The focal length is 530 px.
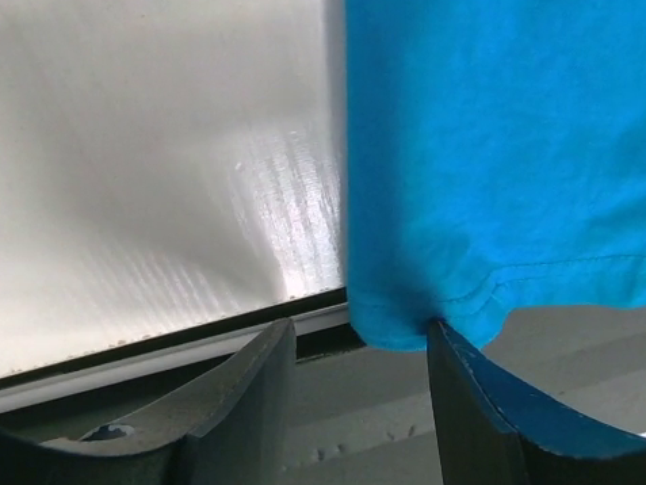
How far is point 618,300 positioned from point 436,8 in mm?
116

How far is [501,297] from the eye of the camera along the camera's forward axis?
6.49 inches

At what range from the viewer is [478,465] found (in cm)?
8.2

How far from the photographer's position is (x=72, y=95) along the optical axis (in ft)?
0.355

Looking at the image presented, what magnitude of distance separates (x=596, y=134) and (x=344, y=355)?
0.099m

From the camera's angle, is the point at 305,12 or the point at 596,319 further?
the point at 596,319

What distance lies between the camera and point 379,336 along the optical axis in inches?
6.38

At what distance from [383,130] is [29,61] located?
0.229ft

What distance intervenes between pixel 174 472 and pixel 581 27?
114mm

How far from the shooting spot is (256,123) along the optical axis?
11.9cm

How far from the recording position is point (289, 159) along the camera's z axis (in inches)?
4.95

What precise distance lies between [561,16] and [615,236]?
7.1 centimetres

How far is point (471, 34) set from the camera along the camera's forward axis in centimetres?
11.0

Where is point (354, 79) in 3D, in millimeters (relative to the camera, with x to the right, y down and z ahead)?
(6, -34, 114)

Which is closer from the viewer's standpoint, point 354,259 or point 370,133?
point 370,133

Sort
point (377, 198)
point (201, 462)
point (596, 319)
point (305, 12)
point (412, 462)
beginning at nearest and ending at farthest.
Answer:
point (201, 462) < point (305, 12) < point (377, 198) < point (596, 319) < point (412, 462)

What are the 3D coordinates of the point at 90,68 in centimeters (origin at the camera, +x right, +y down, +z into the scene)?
(-4.4, -3.2, 10.6)

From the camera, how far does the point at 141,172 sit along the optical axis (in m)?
0.122

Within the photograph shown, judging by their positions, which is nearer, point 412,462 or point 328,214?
point 328,214

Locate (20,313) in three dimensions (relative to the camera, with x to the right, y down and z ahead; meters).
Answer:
(-0.077, 0.019, 0.142)

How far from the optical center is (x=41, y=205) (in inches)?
4.82

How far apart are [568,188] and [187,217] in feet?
0.322

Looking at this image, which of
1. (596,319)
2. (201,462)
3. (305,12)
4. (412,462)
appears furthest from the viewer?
(412,462)
